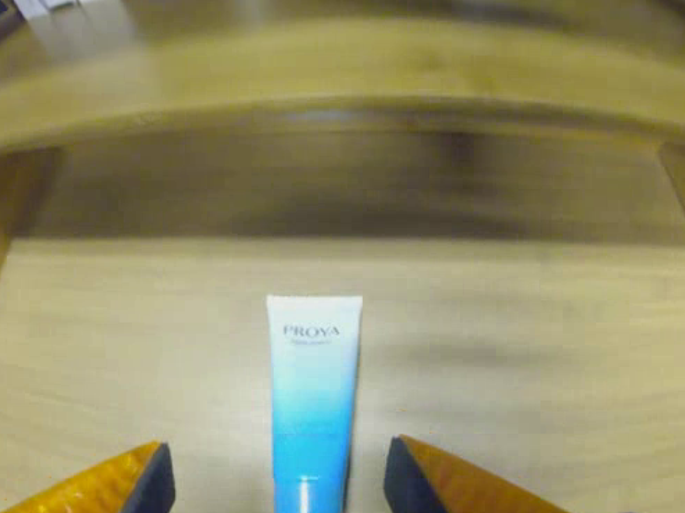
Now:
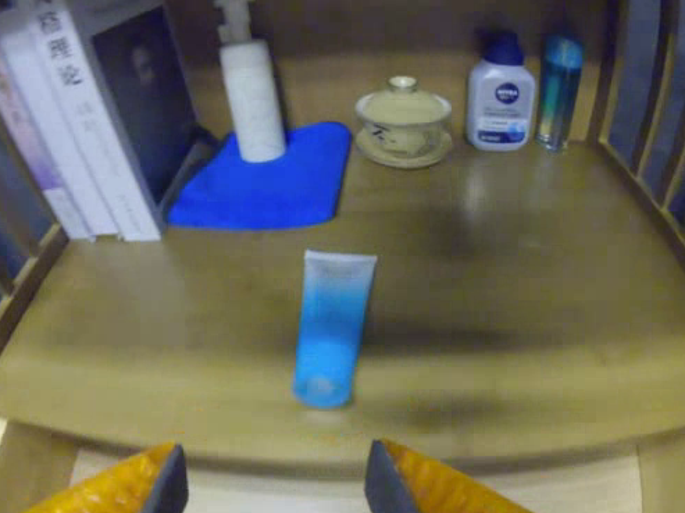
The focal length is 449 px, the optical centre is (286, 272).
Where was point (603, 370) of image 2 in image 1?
[634, 69]
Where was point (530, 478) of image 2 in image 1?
[564, 250]
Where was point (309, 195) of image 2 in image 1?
out of view
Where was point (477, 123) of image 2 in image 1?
out of view
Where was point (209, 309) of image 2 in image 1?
[152, 21]
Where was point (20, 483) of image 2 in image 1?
out of view
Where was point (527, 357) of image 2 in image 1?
[536, 39]
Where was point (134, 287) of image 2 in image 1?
[79, 29]
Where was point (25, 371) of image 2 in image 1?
out of view
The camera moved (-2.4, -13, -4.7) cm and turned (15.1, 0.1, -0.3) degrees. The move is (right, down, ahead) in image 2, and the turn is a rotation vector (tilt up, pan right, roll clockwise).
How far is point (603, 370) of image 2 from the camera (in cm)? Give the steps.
In image 1: (634, 69)
Lens distortion: too large to triangulate
Depth by eye ≈ 20.2 cm
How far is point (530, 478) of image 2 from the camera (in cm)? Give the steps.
In image 1: (564, 250)
Lens distortion: too large to triangulate
Depth by eye ≈ 25.9 cm
